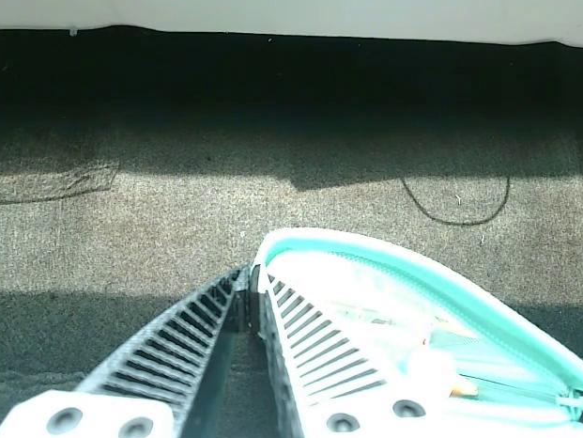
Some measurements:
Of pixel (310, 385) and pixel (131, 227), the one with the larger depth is pixel (131, 227).
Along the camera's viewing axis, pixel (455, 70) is 0.272 m out.
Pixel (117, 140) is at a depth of 0.256 m.
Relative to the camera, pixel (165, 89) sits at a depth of 0.259 m.
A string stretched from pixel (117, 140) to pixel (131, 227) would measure 0.054 m.
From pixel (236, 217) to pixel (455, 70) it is 0.167 m.
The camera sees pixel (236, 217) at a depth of 0.261 m.
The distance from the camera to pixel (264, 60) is 0.263 m.
